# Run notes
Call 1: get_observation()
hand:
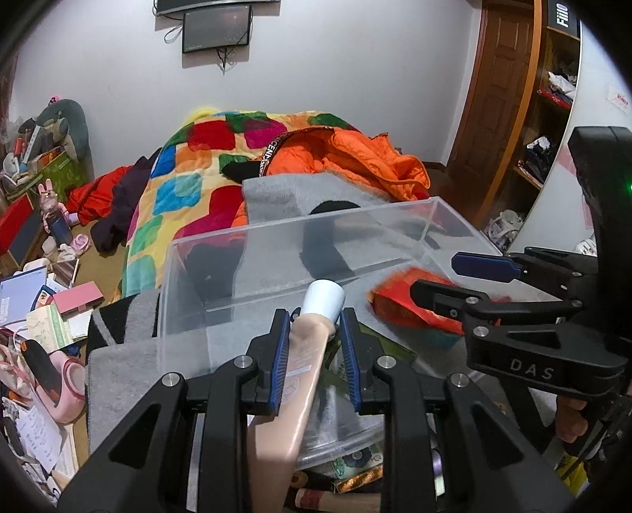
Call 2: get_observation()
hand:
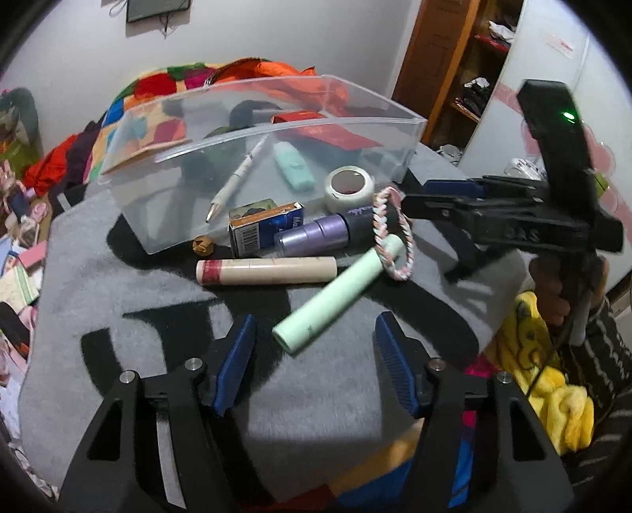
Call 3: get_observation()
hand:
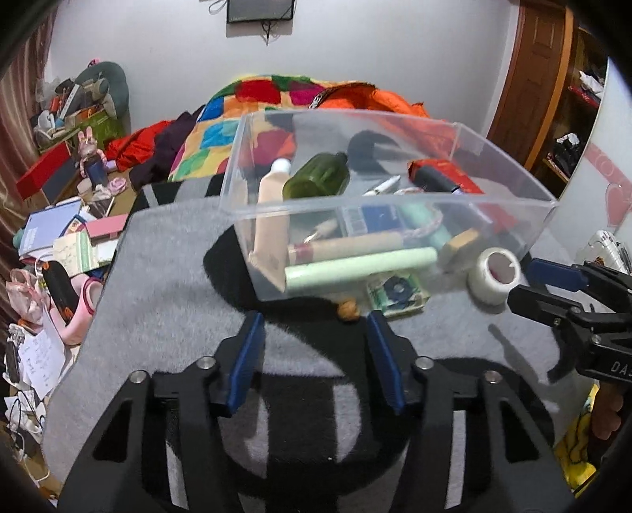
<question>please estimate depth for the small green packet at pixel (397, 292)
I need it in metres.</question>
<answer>0.140 m</answer>
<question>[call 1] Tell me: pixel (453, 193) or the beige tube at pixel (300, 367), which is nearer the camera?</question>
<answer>The beige tube at pixel (300, 367)</answer>
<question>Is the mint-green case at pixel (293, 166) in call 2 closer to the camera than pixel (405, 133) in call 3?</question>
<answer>Yes</answer>
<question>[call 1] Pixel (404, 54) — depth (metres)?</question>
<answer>1.295 m</answer>
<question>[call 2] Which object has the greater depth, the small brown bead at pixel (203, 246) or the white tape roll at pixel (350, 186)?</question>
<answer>The white tape roll</answer>
